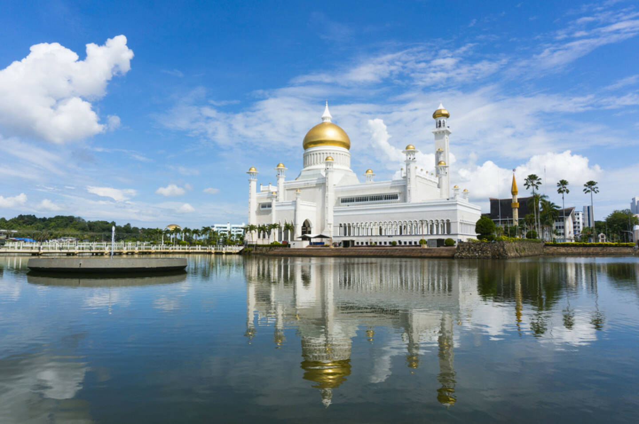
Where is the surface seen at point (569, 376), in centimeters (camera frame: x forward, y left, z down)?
(616, -360, 238)

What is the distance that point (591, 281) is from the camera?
19.6m

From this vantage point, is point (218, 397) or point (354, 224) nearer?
point (218, 397)

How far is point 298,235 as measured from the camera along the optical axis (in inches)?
2685

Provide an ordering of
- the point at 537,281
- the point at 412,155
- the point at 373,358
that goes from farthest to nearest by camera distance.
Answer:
the point at 412,155 → the point at 537,281 → the point at 373,358

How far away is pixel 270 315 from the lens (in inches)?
428

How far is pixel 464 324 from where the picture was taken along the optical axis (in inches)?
382

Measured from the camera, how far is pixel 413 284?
17984 millimetres

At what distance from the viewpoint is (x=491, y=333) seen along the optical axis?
29.1ft

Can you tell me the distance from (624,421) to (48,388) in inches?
279

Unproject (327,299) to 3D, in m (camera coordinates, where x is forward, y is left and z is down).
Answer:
(13.70, -0.25, 2.80)

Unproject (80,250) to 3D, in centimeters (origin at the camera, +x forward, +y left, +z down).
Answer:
(5053, 2822, 454)

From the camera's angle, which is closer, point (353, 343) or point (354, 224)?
point (353, 343)

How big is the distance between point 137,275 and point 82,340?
15.2 meters

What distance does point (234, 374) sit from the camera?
621 centimetres

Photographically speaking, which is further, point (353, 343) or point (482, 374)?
point (353, 343)

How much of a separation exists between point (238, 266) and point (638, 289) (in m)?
25.1

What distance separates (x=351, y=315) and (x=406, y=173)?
176 ft

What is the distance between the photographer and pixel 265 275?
23.6 m

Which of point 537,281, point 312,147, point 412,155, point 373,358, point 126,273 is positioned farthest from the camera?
point 312,147

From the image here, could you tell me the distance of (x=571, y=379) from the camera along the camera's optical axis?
19.8ft

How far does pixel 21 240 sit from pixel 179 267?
54.5 m

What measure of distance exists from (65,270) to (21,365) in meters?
18.8
